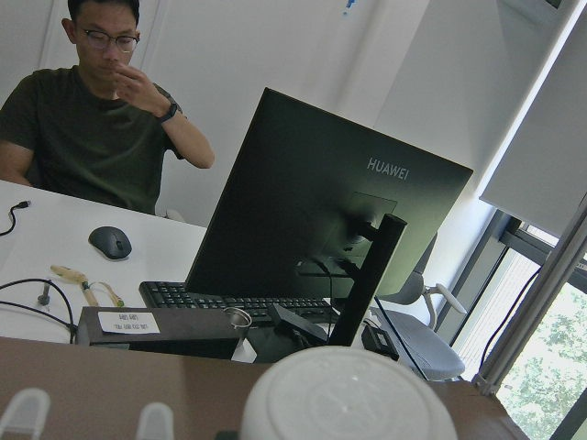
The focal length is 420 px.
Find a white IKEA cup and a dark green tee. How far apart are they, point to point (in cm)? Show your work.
White IKEA cup: at (325, 393), depth ≈ 16.3 cm
Dark green tee: at (98, 148), depth ≈ 118.4 cm
Difference in the image plane ≈ 61.8 cm
Depth difference = 118.4 - 16.3 = 102.1 cm
Straight-line distance = sqrt(difference in the image plane^2 + depth difference^2) = sqrt(61.8^2 + 102.1^2) = 119.3 cm
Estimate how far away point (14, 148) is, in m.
1.107
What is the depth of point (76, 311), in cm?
70.3
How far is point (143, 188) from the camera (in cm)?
129.7
